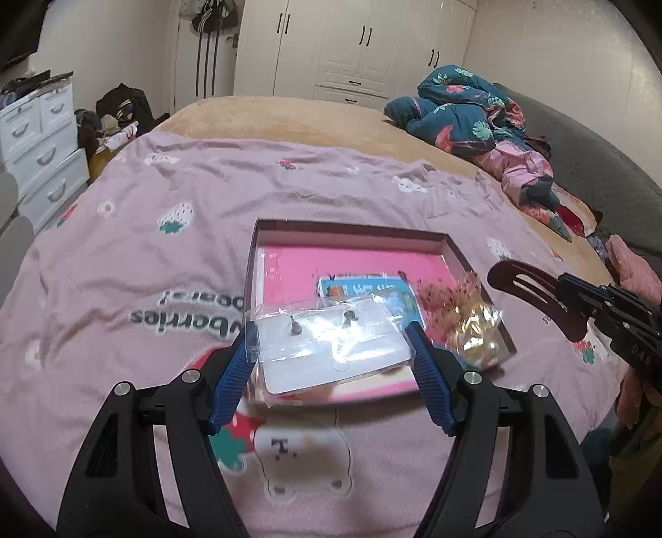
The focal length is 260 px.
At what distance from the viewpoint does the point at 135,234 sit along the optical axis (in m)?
0.28

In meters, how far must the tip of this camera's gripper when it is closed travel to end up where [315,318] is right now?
0.02

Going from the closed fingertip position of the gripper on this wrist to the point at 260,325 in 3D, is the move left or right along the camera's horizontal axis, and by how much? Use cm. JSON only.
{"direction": "left", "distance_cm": 3.1}

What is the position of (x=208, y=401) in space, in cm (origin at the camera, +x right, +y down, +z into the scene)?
(-3.8, 4.2, 6.4)

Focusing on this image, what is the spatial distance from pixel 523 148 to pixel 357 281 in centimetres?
105.3

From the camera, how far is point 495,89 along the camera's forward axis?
3.100 feet

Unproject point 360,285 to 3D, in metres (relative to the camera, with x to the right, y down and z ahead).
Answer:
(0.037, 0.028, 0.315)

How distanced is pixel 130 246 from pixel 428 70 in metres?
3.03

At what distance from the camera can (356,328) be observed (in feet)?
0.36

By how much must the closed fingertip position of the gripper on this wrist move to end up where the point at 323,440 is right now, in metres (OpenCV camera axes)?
(-0.005, 0.114, 0.047)

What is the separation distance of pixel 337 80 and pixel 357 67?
9.83 inches

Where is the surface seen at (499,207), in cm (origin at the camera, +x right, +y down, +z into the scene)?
(50.3, -16.7, 62.5)

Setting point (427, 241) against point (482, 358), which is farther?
point (427, 241)

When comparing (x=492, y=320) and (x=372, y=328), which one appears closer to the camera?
(x=372, y=328)

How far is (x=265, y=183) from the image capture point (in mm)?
437

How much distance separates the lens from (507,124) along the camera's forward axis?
3.205 ft

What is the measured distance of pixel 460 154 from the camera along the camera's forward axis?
3.378 feet

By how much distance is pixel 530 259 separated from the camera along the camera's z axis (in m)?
0.45

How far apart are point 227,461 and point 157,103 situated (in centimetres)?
337.3

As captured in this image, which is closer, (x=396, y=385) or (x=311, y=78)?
(x=396, y=385)

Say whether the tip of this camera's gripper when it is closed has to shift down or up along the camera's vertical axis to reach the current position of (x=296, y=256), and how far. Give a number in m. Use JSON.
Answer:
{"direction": "up", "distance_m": 0.044}

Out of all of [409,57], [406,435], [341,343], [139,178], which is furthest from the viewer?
[409,57]

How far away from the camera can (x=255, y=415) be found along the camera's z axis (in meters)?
0.18

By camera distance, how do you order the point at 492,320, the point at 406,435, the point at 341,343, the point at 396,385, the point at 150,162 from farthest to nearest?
the point at 150,162
the point at 492,320
the point at 396,385
the point at 406,435
the point at 341,343

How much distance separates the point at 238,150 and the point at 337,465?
2.017 ft

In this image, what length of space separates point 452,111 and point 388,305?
129.1 centimetres

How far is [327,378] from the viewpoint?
0.297 ft
